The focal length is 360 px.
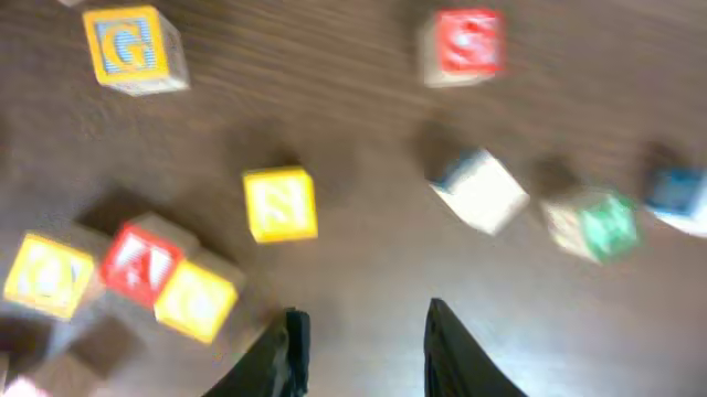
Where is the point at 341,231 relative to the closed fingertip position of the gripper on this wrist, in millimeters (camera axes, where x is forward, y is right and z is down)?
(116, -6, -15)

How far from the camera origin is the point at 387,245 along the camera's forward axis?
21.6 centimetres

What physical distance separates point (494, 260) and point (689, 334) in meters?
0.17

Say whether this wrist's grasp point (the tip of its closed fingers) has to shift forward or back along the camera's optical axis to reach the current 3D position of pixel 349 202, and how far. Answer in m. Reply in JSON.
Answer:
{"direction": "forward", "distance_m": 0.114}

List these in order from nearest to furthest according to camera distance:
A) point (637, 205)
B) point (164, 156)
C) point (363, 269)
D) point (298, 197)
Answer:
point (298, 197), point (164, 156), point (363, 269), point (637, 205)

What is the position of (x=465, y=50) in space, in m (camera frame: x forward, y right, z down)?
(0.177, 0.056, -0.074)

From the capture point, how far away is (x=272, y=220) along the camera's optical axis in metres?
0.17

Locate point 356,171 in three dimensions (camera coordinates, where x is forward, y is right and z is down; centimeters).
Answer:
(20.8, 0.1, -1.6)

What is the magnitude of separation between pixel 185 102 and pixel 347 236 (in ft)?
0.38

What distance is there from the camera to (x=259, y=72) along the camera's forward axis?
0.19 m

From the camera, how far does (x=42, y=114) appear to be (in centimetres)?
18.2

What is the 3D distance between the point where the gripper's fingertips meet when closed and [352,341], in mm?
135

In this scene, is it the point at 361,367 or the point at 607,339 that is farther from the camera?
the point at 607,339

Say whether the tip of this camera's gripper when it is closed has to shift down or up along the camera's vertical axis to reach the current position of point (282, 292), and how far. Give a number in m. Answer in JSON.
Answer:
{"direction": "down", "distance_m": 0.021}

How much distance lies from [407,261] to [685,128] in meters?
0.21

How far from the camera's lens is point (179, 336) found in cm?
20.4

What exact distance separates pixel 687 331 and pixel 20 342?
42.4 centimetres

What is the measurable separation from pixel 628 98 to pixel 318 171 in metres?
0.20

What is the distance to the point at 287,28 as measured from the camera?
194 millimetres

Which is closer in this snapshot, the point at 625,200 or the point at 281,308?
the point at 281,308

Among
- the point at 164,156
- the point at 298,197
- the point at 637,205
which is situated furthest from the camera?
the point at 637,205

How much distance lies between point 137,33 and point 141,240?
3.66 inches

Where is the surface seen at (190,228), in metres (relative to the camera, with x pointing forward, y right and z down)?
(0.198, -0.091, 0.016)

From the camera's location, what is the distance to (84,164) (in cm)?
18.7

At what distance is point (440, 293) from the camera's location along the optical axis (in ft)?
0.73

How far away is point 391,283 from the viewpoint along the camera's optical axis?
219mm

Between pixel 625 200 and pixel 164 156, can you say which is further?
pixel 625 200
